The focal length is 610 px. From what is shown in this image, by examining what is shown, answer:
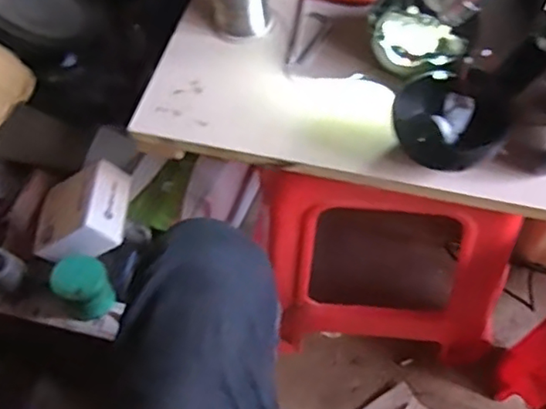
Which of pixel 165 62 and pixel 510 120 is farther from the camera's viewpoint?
pixel 165 62

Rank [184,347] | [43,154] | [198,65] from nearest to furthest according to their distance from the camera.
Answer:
[184,347], [198,65], [43,154]

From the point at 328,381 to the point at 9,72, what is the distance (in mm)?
616

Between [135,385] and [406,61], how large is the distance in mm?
395

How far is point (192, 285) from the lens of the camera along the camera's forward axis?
482 millimetres

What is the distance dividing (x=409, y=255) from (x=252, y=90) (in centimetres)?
48.3

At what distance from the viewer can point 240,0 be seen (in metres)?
0.638

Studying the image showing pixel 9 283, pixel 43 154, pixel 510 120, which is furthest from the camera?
pixel 43 154

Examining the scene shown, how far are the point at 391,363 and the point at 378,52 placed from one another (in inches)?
20.25

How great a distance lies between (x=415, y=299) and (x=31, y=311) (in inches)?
21.76

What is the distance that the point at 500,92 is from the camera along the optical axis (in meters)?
0.570

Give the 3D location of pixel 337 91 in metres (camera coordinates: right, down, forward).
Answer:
(0.067, -0.115, 0.626)

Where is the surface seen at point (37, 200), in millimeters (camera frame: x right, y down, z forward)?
(-317, -4, 851)

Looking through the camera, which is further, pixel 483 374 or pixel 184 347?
pixel 483 374

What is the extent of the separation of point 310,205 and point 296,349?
1.198 ft

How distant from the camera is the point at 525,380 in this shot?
2.634 feet

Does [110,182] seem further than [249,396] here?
Yes

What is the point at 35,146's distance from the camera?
102.7 cm

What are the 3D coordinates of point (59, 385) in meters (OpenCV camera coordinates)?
(-0.295, 0.251, 0.851)

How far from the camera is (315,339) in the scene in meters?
0.958

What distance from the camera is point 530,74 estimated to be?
574 millimetres

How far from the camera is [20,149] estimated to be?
101.5cm

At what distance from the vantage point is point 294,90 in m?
0.630
